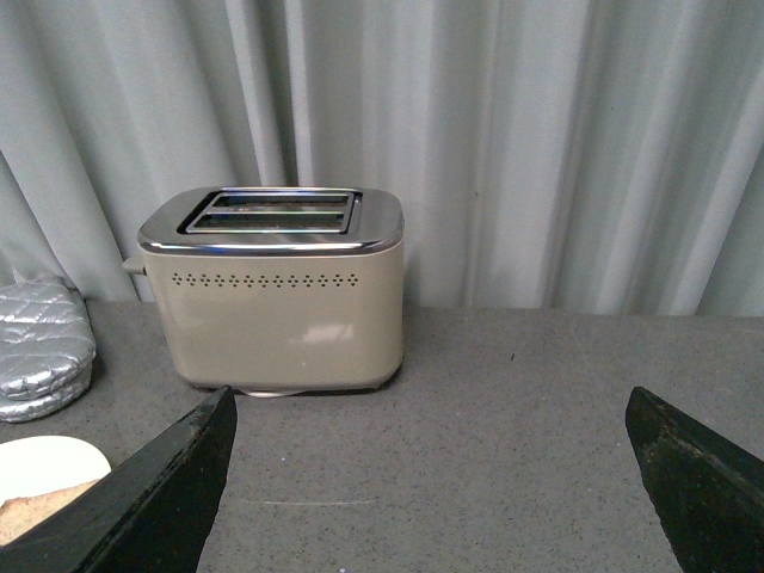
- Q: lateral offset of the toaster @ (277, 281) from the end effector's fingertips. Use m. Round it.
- 0.10 m left.
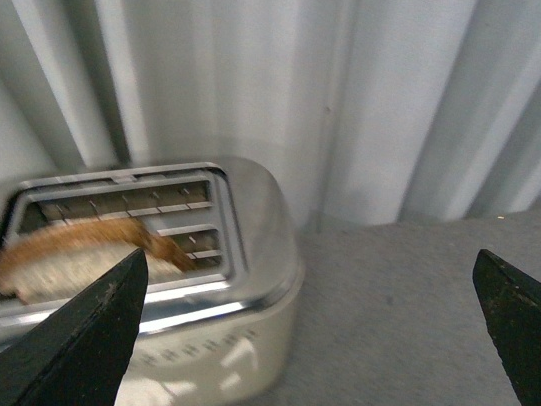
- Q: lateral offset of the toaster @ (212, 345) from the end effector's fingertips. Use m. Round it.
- 0.05 m left.
